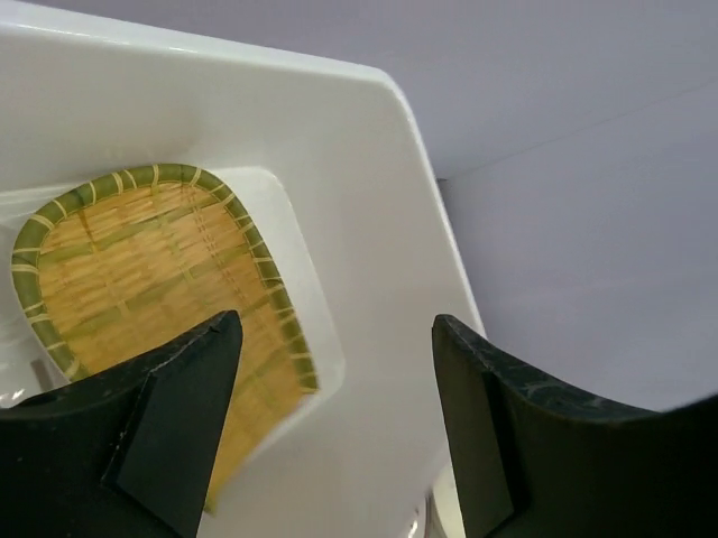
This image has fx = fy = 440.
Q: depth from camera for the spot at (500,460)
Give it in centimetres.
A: roughly 8.1 centimetres
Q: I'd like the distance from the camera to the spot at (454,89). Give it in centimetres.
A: roughly 44.4 centimetres
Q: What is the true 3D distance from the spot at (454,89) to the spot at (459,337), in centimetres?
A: roughly 39.3 centimetres
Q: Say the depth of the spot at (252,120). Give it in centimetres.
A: roughly 30.4 centimetres
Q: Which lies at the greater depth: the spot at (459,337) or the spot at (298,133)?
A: the spot at (298,133)
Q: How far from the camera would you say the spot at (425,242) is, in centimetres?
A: roughly 38.0 centimetres
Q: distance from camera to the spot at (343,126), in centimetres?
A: roughly 36.4 centimetres
